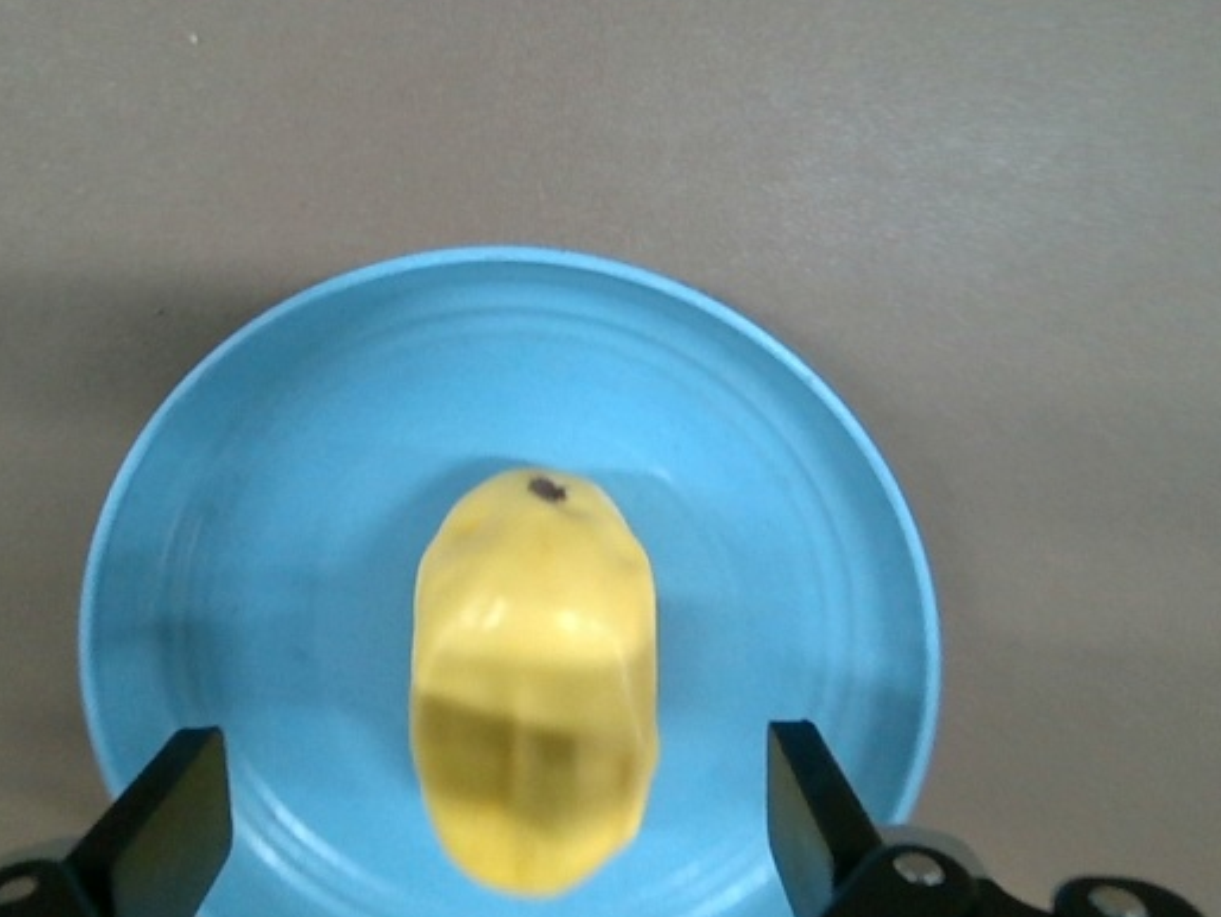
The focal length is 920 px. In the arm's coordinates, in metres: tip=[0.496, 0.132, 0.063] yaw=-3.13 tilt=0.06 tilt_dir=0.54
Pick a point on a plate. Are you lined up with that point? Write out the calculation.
Plate: at (283, 492)
Where the gripper would land: (502, 754)
Offset right in the picture ~ -0.056 m
Offset up in the picture ~ 0.037 m
Picture right, in the arm's axes = (cos(yaw), sin(yaw)) = (cos(-3.13), sin(-3.13)) = (-1.000, -0.012)
Picture up, in the arm's axes = (-sin(yaw), cos(yaw)) = (0.012, -1.000)
Move = offset right * picture right + offset up * picture up = -0.056 * (-1.000, -0.012) + 0.037 * (0.012, -1.000) = (0.056, -0.036) m
New position = tip + move = (0.496, 0.132) + (0.056, -0.036) = (0.552, 0.096) m
Length of the move = sqrt(0.056**2 + (-0.036)**2) = 0.067 m
Lined up (within 0.02 m)? 0.067 >= 0.02, so no
